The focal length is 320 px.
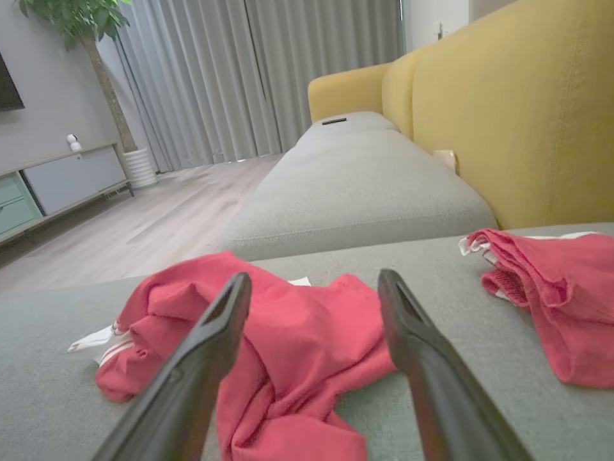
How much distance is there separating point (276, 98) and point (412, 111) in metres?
2.368

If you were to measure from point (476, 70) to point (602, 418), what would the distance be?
727 millimetres

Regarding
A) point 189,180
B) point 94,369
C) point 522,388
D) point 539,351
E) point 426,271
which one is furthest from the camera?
point 189,180

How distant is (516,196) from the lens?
0.555 metres

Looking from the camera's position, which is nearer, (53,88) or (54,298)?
(54,298)

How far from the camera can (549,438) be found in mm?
157

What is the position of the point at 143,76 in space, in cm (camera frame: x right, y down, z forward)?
(-178.5, -167.8, 356.9)

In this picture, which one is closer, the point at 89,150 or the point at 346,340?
the point at 346,340

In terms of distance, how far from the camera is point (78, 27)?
276.8 centimetres

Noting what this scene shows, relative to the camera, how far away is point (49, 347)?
0.321 meters

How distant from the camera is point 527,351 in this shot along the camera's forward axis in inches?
8.34

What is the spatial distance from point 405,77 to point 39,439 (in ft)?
5.713

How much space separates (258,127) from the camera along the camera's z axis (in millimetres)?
3683

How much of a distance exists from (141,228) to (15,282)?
2.205 feet

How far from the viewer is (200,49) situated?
341.6 cm

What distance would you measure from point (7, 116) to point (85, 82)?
94.2 cm

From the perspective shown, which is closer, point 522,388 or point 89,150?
point 522,388

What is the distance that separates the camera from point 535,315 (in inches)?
8.40

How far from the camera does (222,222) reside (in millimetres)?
1814

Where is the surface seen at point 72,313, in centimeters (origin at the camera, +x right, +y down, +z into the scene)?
(-29.3, 10.3, 38.4)

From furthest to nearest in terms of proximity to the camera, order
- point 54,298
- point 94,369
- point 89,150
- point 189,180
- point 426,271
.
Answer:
point 189,180 > point 89,150 > point 54,298 > point 426,271 > point 94,369

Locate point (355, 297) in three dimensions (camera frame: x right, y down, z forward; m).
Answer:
(0.041, 0.057, 0.265)

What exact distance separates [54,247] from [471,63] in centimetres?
236.2
